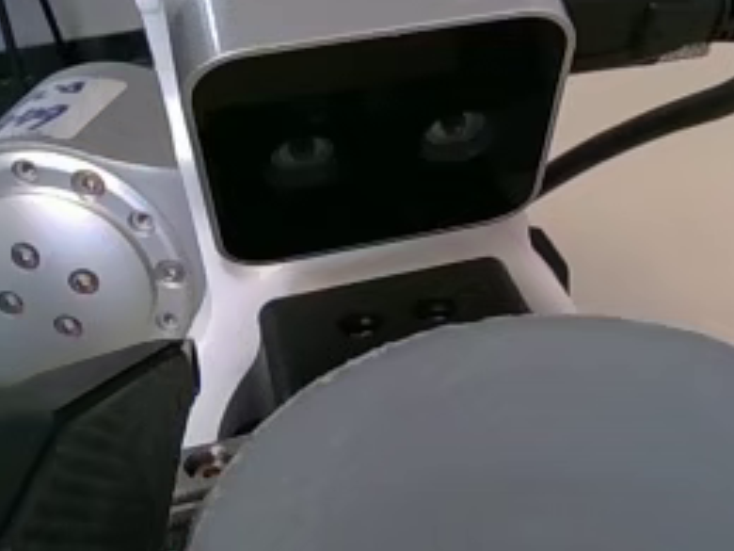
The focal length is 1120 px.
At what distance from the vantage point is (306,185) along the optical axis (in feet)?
0.445

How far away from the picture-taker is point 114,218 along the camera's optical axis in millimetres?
223

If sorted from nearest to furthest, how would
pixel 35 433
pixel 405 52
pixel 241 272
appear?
pixel 35 433 < pixel 405 52 < pixel 241 272

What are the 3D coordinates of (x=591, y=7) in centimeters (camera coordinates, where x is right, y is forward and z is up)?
(2.9, 14.1, 3.4)

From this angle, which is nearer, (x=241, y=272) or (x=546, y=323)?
(x=546, y=323)

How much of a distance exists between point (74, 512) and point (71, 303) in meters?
0.160

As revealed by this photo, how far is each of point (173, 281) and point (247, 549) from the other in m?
0.158

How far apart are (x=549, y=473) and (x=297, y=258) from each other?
8.1 cm

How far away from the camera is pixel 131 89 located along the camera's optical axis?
245 millimetres

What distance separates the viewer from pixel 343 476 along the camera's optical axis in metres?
0.077

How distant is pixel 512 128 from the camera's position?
134 millimetres

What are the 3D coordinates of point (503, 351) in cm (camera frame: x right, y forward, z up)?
(1.0, 8.5, -0.6)

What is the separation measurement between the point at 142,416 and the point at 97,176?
0.141 m

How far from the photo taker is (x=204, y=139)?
126 mm

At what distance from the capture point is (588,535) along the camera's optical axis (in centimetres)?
6.9

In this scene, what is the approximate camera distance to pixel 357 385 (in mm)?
85

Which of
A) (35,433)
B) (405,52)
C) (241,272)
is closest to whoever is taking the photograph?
(35,433)

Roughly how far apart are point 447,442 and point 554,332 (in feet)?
0.047

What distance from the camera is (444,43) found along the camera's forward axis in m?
0.119

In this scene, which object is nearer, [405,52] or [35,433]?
[35,433]

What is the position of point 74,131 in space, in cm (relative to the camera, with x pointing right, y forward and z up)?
(-5.7, 22.7, 2.8)

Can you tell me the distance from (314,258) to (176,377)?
0.057 meters
